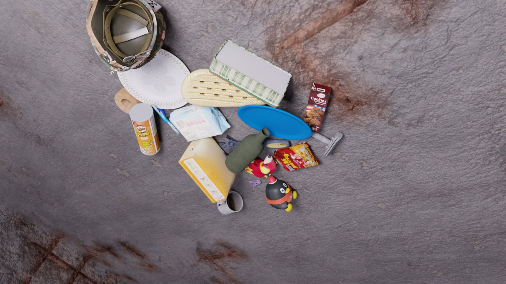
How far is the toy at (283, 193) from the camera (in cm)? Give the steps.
Opposite edges: (266, 185), (296, 197)
Actual size across the line of sight ~ 11.6 cm
Size in pixels = sqrt((296 - 266)**2 + (197 - 185)**2) = 32 px
Focal length ~ 360 px
Distance from the camera = focal length * actual size / size in pixels = 360 * 11.6 / 32 = 130.5 cm
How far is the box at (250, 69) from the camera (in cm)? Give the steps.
Opposite edges: (216, 54), (285, 92)
Actual size across the line of sight ~ 20.7 cm
Size in pixels = sqrt((285 - 216)**2 + (92 - 54)**2) = 79 px
Distance from the camera = focal length * actual size / size in pixels = 360 * 20.7 / 79 = 94.3 cm
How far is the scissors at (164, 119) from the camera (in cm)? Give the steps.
Opposite edges: (151, 104), (179, 134)
Actual size across the line of sight ~ 13.5 cm
Size in pixels = sqrt((179 - 151)**2 + (134 - 104)**2) = 41 px
Distance from the camera = focal length * actual size / size in pixels = 360 * 13.5 / 41 = 118.5 cm
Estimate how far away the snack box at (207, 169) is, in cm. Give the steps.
Opposite edges: (189, 143), (230, 190)
Actual size across the line of sight ~ 20.9 cm
Size in pixels = sqrt((230 - 189)**2 + (190 - 143)**2) = 62 px
Distance from the camera = focal length * actual size / size in pixels = 360 * 20.9 / 62 = 121.4 cm
